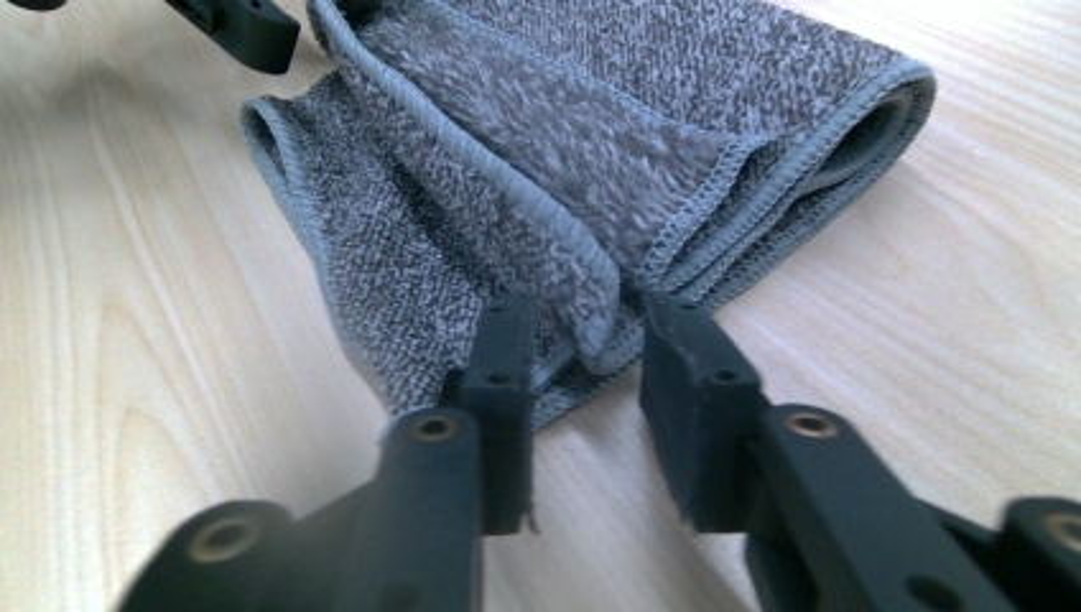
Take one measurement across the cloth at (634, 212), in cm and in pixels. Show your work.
Actual span: about 14.7 cm
Endpoints: (286, 212), (837, 212)
Span in pixels = 837 - 286 = 551 px
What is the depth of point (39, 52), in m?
0.258
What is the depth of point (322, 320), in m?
0.141
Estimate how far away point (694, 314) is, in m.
0.089
